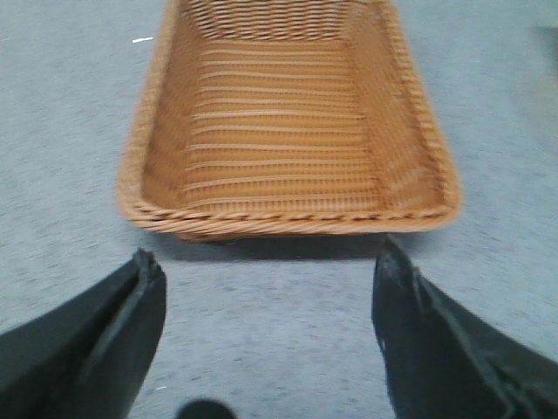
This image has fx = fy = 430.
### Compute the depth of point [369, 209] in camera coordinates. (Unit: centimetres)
Estimated at 35.8 centimetres.

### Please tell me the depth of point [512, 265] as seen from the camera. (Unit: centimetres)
It's about 34.9 centimetres away.

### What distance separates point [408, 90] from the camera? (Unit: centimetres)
37.9 centimetres or so.

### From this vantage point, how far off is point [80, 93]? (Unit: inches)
The depth is 17.6 inches.

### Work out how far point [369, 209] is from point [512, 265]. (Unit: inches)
Roughly 4.8 inches in a straight line.

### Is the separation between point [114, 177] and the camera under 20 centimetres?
No.

